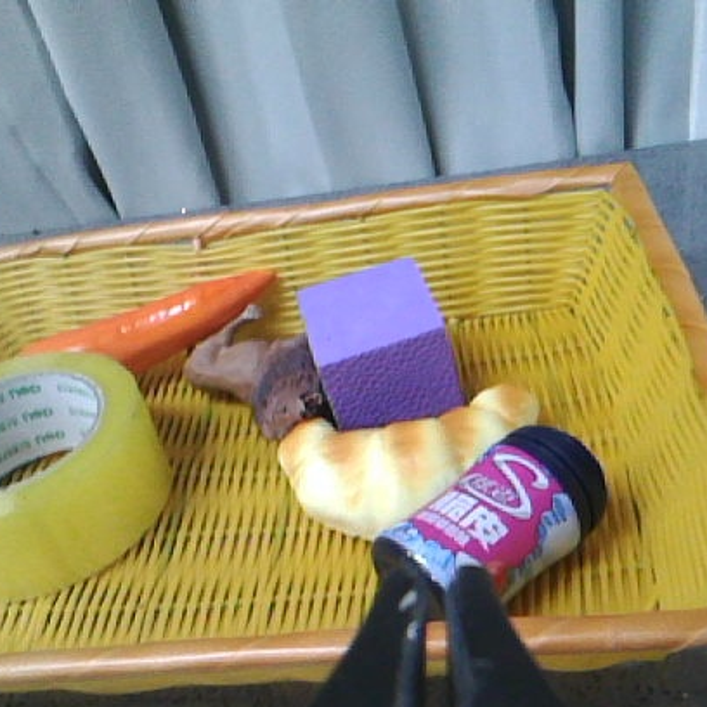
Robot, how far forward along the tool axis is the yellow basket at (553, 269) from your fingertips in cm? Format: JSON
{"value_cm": 35.0}
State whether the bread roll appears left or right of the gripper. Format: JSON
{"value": "left"}
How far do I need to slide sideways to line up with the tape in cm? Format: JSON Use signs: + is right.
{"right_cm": -15.6}
